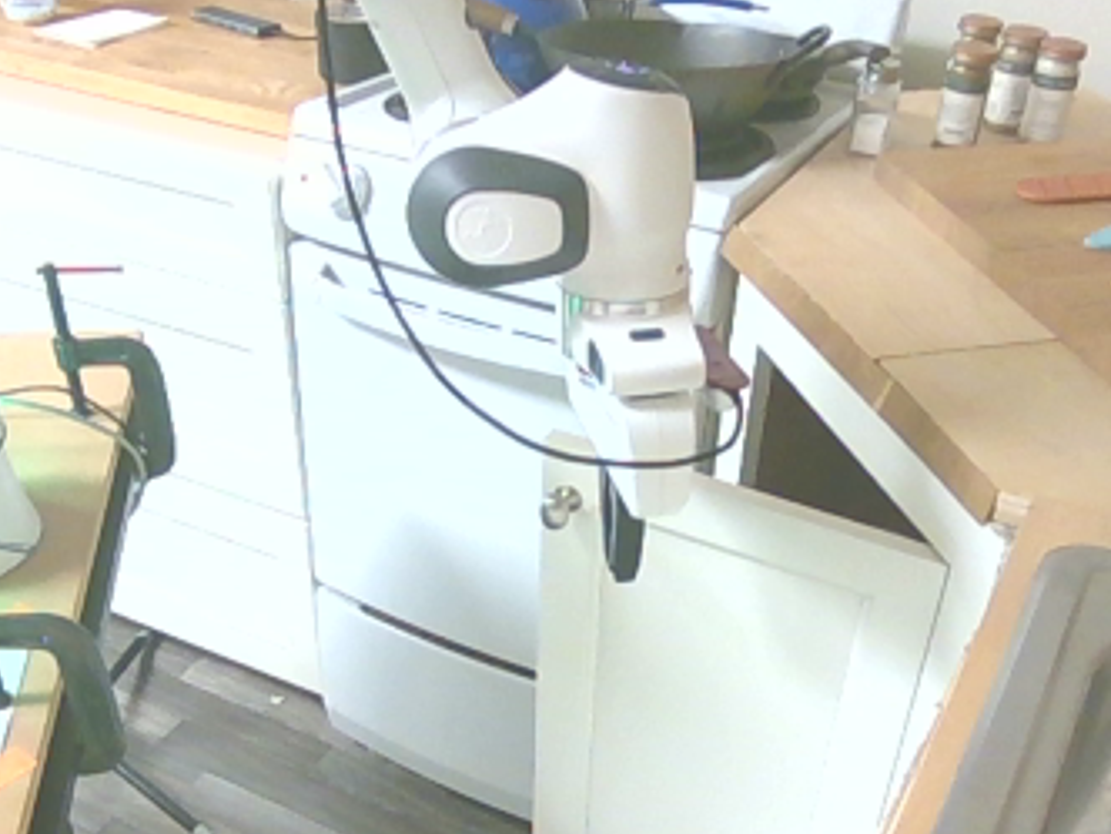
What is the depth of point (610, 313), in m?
0.823
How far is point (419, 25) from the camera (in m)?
0.827
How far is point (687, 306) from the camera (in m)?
0.841
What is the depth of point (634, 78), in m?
0.766
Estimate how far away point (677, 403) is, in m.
0.811
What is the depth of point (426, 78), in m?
0.849
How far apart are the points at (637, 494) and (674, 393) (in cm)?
6.6
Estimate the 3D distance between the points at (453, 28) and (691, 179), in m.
0.184
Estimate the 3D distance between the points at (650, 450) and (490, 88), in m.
0.267
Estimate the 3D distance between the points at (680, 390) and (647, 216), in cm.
10.7
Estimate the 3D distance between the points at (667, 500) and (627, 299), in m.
0.128
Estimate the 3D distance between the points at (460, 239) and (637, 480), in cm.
18.1
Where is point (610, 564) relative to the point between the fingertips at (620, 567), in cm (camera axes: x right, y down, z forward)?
-0.8, -0.2, -1.4
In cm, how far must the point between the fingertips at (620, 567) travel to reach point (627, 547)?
2.6
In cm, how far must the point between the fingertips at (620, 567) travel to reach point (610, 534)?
3.8
